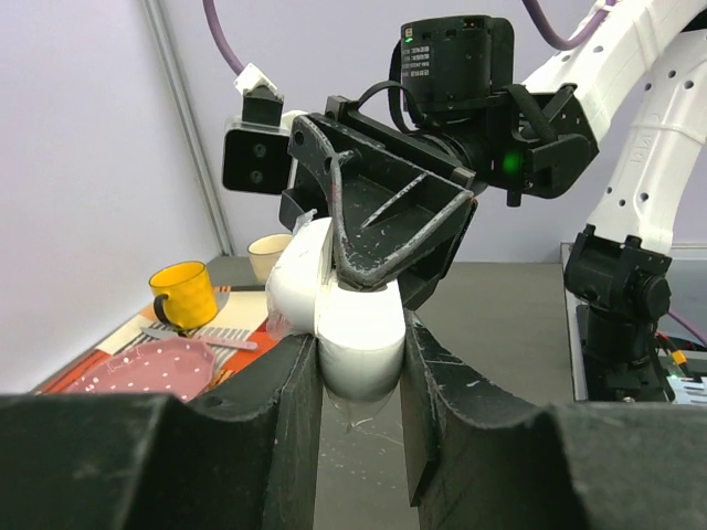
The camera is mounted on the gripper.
> What distance separates the point at (422, 173) from the camera? In meters, please. No need to be exact.
0.20 meters
> Measure how far the point at (422, 173) and the point at (21, 407) are from each other. In meters, please. No need to be exact.
0.18 meters
> Which would the camera see as farther away: the point at (81, 61) or the point at (208, 142)?
the point at (208, 142)
> How much distance separates the camera from the point at (21, 407)? In meters, please. No need to be exact.
0.03 meters
> How far from the point at (471, 124) is the point at (356, 245)? In meters, please. No need to be exact.
0.17 meters
> Please tell me the depth of the point at (611, 136) as seen from the camera. In meters, please. No need to be exact.
0.66 meters
> At what distance from the camera does the point at (356, 245) appear? In meters, please. No need to be exact.
0.16 meters
> Can you tell how far the point at (471, 124) is from the camera? In meters, please. No need to be exact.
0.29 meters
